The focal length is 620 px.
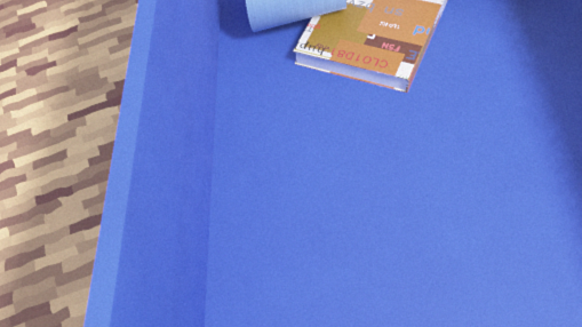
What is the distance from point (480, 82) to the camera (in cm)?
62.2

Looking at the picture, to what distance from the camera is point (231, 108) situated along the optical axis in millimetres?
628

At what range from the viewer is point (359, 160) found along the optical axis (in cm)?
58.2

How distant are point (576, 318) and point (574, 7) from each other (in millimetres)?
334

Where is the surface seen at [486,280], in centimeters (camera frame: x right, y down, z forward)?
(15.0, 9.1, 51.1)

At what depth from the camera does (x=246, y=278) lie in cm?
52.4

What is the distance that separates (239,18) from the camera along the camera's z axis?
0.700 m

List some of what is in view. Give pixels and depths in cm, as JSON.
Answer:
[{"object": "book", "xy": [379, 20], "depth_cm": 65.3}]

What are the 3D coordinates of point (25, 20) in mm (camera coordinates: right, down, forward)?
(-329, -178, 735)

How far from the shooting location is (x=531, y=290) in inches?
19.88

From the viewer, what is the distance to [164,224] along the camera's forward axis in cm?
39.0

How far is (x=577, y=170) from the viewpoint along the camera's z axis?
561 mm

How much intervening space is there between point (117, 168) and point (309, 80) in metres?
0.343
